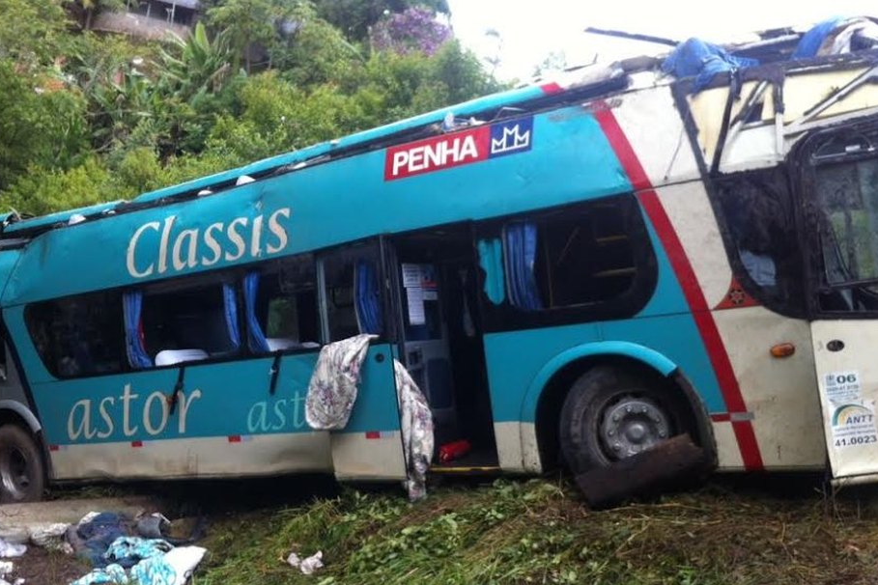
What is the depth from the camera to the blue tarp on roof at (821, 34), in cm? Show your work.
Opposite edges: (834, 17), (797, 58)
Real size parallel to the image plane: about 33.3 cm
Size in pixels = sqrt((834 - 797)^2 + (58 - 17)^2) = 55 px
Focal length: about 970 px
Distance = focal length * real size / size in pixels = 970 * 33.3 / 55 = 587.3 cm
